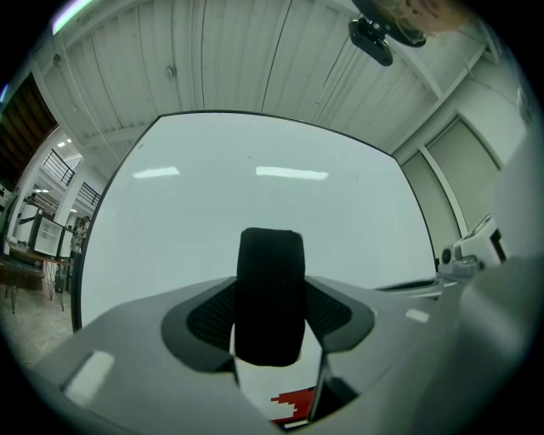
> Say the depth of the surface at x=315, y=179. Answer in cm. Roughly is fine.
30 cm.
> Find the depth of the surface at x=252, y=277. Answer in cm. Roughly is fine.
9 cm.
> Under 60 cm from the camera, the surface at x=387, y=194? Answer yes or no.
Yes.
> Estimate how far the surface at x=296, y=98 lies from the surface at x=205, y=116 in the physical scene. Answer in cm. Roughly is fine.
128 cm.
> Depth reading at the surface at x=296, y=98 (cm)? Roughly is fine.
107 cm.
